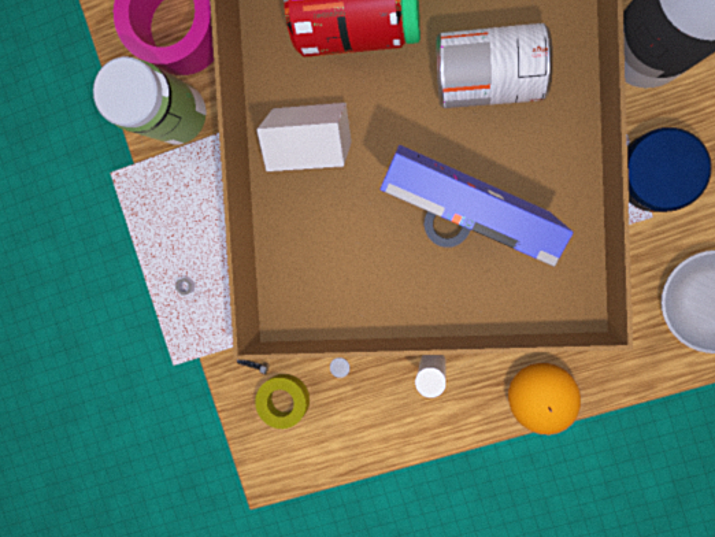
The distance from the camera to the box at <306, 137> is 57.7 centimetres.
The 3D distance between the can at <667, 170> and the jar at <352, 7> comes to 35.2 centimetres.
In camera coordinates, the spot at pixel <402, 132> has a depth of 63.3 centimetres.
